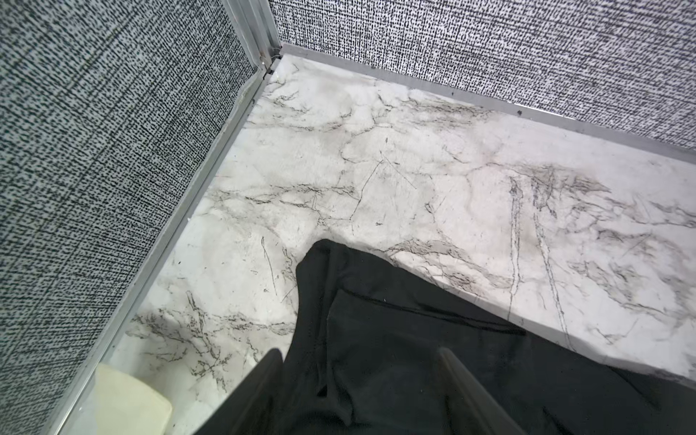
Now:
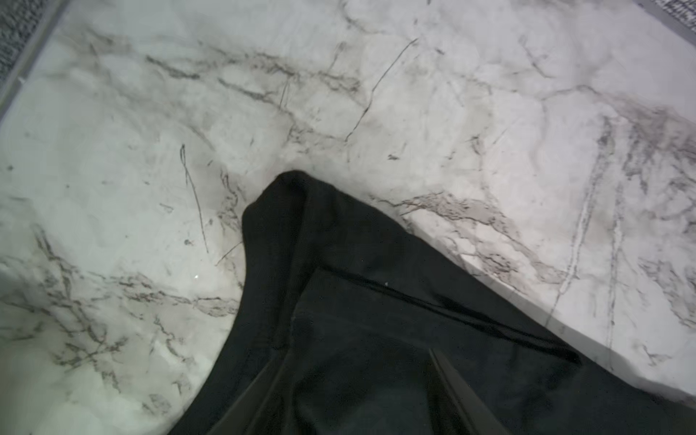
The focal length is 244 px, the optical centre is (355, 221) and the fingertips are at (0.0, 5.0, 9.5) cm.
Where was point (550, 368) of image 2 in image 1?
[507, 344]
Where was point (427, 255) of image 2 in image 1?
[409, 279]
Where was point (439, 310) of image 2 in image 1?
[420, 312]
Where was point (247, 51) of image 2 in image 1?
[293, 184]
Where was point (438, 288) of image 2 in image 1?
[419, 298]
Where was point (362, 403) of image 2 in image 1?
[376, 374]
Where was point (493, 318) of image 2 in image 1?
[462, 315]
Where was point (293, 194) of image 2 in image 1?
[322, 253]
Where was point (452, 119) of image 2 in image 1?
[411, 196]
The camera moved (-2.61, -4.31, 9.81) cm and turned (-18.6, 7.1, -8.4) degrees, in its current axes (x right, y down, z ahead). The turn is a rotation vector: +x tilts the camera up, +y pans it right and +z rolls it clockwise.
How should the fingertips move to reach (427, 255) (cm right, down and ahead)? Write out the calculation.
Match in image 1: (409, 279)
Lens distortion: small
Without the rotation = (409, 279) rotated by (18.6, -7.1, 8.4) degrees = (374, 203)
Parallax in x = 374 - 427 = -53 px
Pixels from centre = 374 - 355 = 19 px
Depth = (focal length * move right - pixels from centre * move ahead) / parallax = (244 * (-2.61) - 19 * 9.81) / (-53) = (-636.84 - 186.39) / (-53) = -823.23 / (-53) = 15.5 cm
Right of the camera ≈ 4.6 cm
Down from the camera ≈ 2.0 cm
Offset = (right, down, depth) - fingertips = (4.6, 2.0, 15.5) - (0.0, 5.0, 9.5) = (4.6, -3.0, 6.0) cm
Between the fingers? no
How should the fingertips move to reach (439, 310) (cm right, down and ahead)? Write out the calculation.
Match in image 1: (420, 312)
Lens distortion: small
Without the rotation = (420, 312) rotated by (18.6, -7.1, 8.4) degrees = (378, 234)
Parallax in y = 234 - 310 = -76 px
Pixels from centre = 234 - 221 = 13 px
Depth = (focal length * move down - pixels from centre * move ahead) / parallax = (244 * (-4.31) - 13 * 9.81) / (-76) = (-1051.64 - 127.53) / (-76) = -1179.17 / (-76) = 15.5 cm
Right of the camera ≈ 5.3 cm
Down from the camera ≈ 5.3 cm
Offset = (right, down, depth) - fingertips = (5.3, 5.3, 15.5) - (0.0, 5.0, 9.5) = (5.3, 0.3, 6.0) cm
Between the fingers? no
